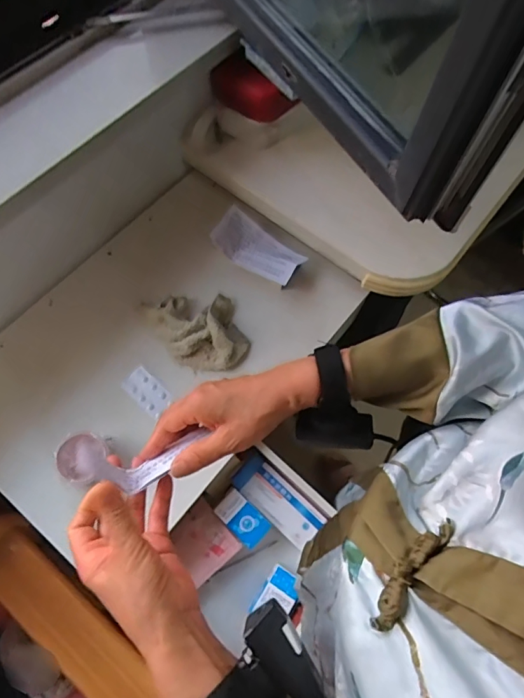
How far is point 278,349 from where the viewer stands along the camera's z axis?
27.60 inches

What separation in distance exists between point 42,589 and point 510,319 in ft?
2.16

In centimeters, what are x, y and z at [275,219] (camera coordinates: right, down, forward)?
(2.1, -21.1, 73.9)

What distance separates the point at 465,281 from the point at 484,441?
150.7cm

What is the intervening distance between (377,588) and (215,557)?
0.41m

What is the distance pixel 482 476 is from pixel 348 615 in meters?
0.12

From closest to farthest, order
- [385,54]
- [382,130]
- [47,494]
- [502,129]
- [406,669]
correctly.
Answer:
1. [406,669]
2. [502,129]
3. [382,130]
4. [47,494]
5. [385,54]

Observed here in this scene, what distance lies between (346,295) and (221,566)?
1.475 ft

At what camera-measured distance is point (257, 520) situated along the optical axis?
0.66 meters

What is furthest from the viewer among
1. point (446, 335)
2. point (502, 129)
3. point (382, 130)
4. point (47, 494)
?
point (47, 494)

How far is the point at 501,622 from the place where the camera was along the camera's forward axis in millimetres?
233

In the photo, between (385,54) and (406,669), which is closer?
(406,669)

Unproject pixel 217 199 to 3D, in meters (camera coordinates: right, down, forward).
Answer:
(-0.081, -0.269, 0.816)

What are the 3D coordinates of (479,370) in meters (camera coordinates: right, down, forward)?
(0.169, 0.017, 0.353)

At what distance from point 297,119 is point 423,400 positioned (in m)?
0.52

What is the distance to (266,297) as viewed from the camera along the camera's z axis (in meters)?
0.72

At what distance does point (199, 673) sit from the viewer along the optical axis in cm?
30.4

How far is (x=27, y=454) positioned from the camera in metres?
0.63

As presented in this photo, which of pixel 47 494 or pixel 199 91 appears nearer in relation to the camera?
pixel 47 494

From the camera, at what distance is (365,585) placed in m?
0.30

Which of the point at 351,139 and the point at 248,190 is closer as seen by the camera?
the point at 351,139

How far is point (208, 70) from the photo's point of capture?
2.280ft

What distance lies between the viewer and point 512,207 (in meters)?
1.06
